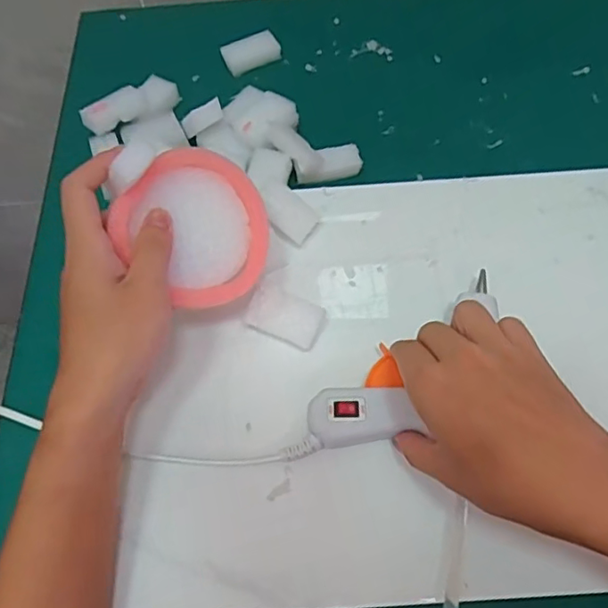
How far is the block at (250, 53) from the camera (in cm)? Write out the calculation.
Edge pixels: (225, 64), (279, 42)
Actual size ≈ 5.5 cm
Size in the image = √((279 - 225)² + (64 - 42)²) = 58 px
Focal length ≈ 570 px
Depth = focal length × actual size / size in the image = 570 × 5.5 / 58 = 54.1 cm
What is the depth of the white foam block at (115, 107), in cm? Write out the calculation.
Edge pixels: (83, 125), (142, 94)
Actual size ≈ 5.6 cm
Size in the image = √((142 - 83)² + (125 - 94)²) = 67 px
Depth = focal length × actual size / size in the image = 570 × 5.6 / 67 = 47.6 cm
